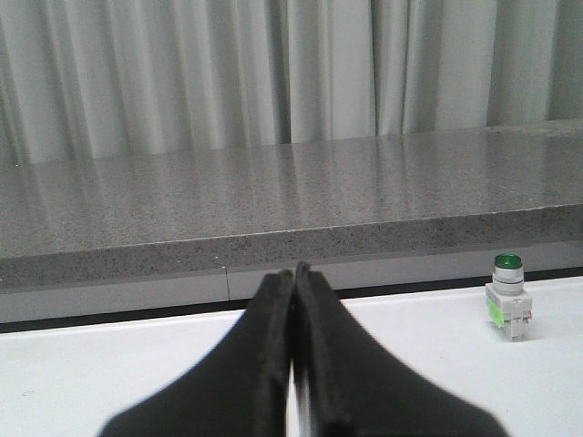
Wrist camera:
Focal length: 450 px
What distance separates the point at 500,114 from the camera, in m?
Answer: 1.160 metres
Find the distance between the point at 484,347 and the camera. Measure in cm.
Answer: 43.4 centimetres
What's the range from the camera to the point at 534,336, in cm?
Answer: 44.4 centimetres
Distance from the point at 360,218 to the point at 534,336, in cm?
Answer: 21.2 centimetres
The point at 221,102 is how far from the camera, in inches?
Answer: 41.9 inches
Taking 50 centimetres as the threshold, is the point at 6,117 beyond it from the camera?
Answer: yes
